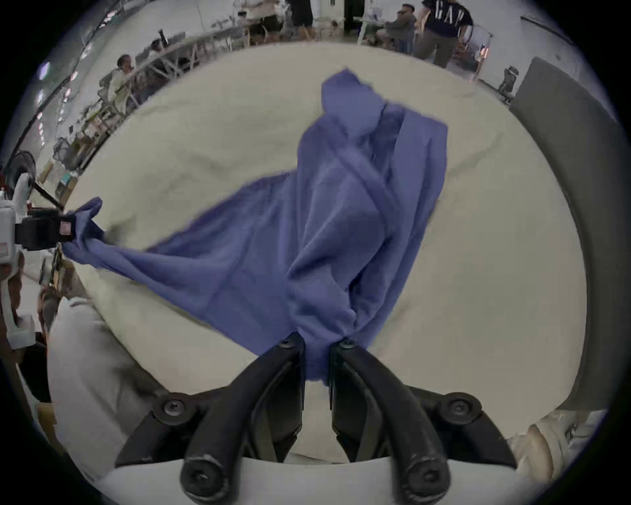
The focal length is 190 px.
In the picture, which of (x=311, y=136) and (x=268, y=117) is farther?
(x=268, y=117)

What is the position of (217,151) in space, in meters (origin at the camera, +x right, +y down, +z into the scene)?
(-0.143, -0.149, 0.224)

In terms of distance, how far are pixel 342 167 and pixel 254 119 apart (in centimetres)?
21.9

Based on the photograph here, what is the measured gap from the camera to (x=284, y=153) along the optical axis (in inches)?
8.78

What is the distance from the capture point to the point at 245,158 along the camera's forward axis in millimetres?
222

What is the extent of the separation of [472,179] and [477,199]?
3.7 centimetres

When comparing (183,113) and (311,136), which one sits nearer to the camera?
(311,136)

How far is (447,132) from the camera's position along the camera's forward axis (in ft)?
0.746

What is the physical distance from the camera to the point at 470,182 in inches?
7.72

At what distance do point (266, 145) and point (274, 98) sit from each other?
0.152 m

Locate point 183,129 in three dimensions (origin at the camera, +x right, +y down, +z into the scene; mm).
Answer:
(-265, -248, 258)

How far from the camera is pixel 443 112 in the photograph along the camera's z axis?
266mm

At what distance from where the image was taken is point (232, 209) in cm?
15.3

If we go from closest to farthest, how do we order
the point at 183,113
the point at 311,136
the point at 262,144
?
the point at 311,136 → the point at 262,144 → the point at 183,113

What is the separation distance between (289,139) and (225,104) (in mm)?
222

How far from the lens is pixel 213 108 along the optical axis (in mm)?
279

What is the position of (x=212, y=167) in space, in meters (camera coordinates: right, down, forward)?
(-0.144, -0.120, 0.220)

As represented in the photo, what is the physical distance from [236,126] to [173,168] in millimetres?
122

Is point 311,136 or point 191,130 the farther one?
point 191,130

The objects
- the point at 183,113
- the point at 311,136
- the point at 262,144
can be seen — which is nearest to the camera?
the point at 311,136

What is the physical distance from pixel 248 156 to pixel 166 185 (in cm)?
14.1

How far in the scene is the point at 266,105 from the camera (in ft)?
0.858

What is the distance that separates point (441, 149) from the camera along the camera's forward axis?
161 millimetres
